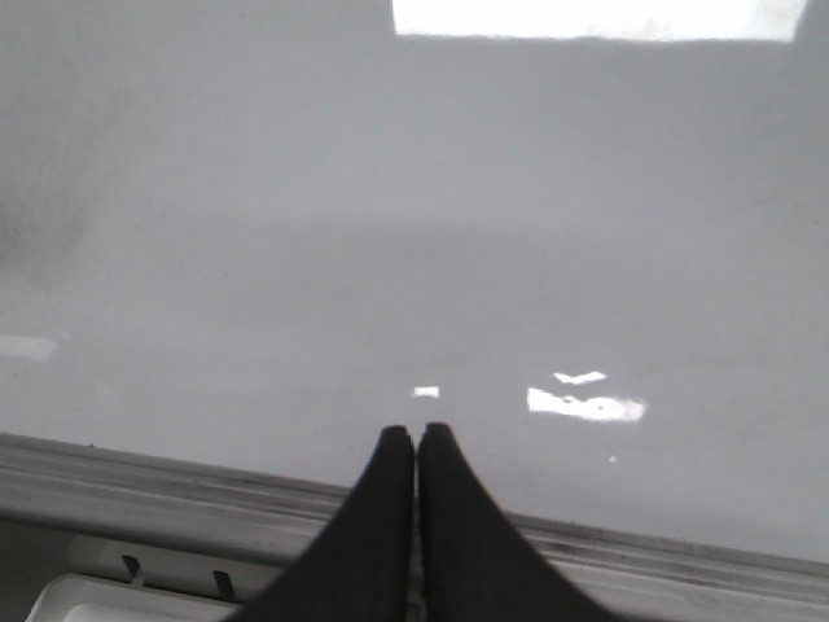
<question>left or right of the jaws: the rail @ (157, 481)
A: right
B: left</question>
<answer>B: left</answer>
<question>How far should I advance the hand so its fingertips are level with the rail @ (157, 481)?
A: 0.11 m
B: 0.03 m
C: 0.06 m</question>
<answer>B: 0.03 m</answer>
